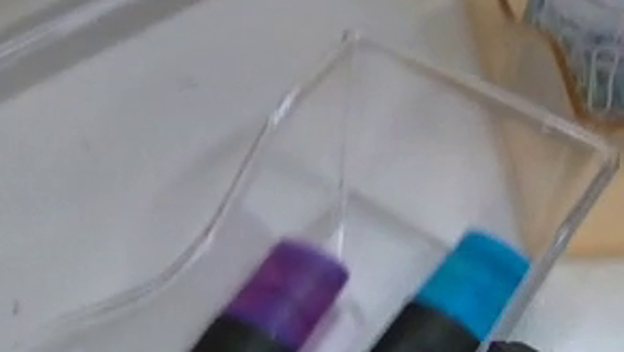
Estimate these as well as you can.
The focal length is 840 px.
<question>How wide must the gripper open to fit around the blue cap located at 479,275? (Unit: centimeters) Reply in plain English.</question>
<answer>The physical width of the blue cap located at 479,275 comes out to 2.1 cm.</answer>
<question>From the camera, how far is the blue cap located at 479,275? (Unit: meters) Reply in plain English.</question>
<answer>Along the camera's viewing axis, the blue cap located at 479,275 is 0.238 m out.</answer>
